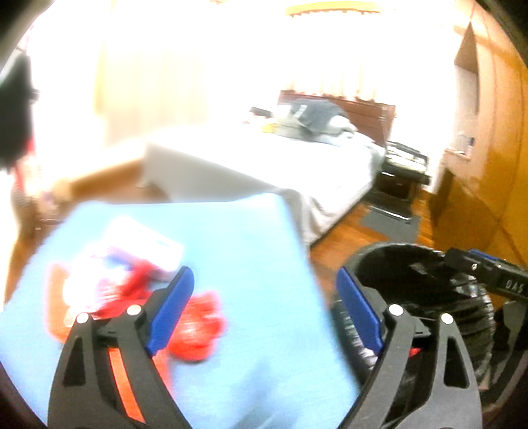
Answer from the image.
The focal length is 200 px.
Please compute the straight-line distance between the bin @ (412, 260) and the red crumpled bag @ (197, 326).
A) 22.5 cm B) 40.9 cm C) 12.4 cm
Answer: B)
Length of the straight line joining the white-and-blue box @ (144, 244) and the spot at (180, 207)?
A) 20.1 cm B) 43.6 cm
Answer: A)
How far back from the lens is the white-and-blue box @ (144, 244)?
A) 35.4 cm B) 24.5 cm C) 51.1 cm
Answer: B)
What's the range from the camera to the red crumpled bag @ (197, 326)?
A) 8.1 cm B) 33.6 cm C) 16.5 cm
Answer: C)
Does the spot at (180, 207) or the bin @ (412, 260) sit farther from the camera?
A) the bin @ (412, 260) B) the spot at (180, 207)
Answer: B)
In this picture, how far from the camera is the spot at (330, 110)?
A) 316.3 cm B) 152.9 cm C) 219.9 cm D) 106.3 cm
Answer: B)
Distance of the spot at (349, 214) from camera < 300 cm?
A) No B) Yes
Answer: B)
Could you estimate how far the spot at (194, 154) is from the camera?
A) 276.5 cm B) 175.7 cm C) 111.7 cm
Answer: C)
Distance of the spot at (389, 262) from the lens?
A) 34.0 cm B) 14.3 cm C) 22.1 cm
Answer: A)
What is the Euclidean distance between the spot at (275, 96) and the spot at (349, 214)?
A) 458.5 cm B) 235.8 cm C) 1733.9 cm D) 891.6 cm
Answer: B)
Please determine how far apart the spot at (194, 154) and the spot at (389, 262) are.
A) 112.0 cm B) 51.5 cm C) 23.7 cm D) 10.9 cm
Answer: A)
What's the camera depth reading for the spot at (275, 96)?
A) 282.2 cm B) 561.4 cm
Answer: A)
